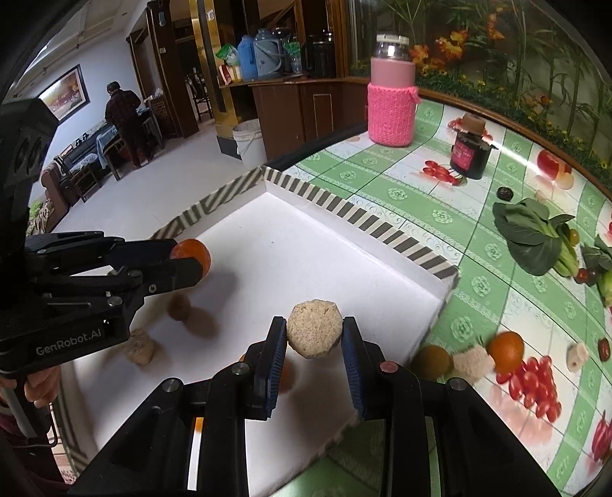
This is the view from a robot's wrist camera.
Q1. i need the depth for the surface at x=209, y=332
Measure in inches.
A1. 6 in

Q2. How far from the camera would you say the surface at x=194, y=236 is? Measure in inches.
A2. 9 in

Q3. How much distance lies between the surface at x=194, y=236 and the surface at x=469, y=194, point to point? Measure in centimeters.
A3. 33 cm

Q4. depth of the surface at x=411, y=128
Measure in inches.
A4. 12 in

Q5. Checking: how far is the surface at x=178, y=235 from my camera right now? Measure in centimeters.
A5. 21 cm

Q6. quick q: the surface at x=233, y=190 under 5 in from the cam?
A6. No

